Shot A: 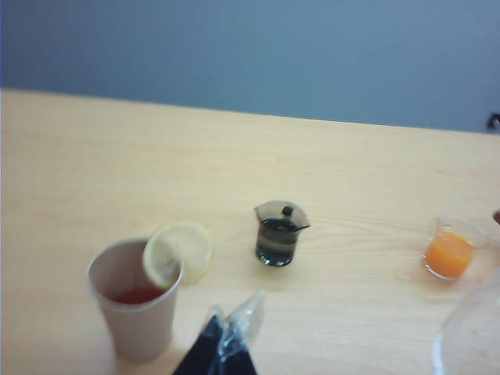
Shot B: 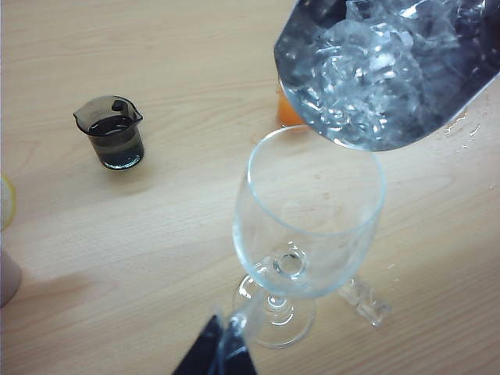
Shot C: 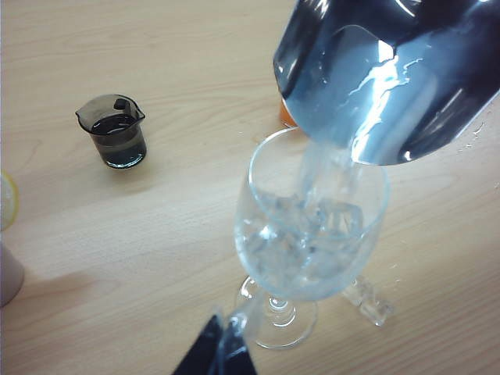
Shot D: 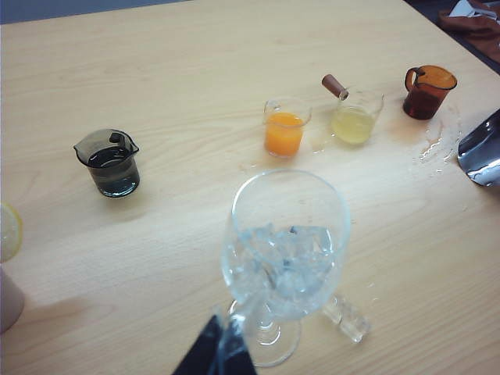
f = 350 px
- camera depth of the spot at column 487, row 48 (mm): 2332
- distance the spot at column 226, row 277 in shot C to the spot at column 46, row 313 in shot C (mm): 159
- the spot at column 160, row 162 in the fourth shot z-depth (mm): 464
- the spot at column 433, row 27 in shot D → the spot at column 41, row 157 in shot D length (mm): 751
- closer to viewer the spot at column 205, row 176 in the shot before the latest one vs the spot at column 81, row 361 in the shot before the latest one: spot at column 81, row 361 in the shot before the latest one
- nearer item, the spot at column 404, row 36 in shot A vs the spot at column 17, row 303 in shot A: spot at column 17, row 303 in shot A
